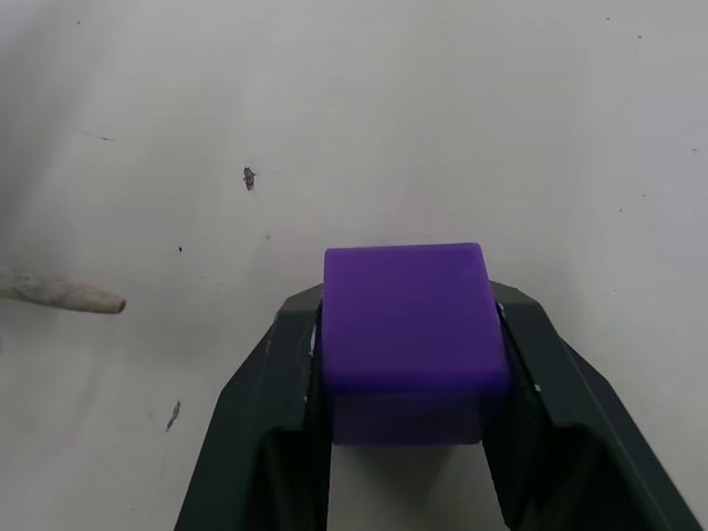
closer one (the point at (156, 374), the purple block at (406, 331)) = the purple block at (406, 331)
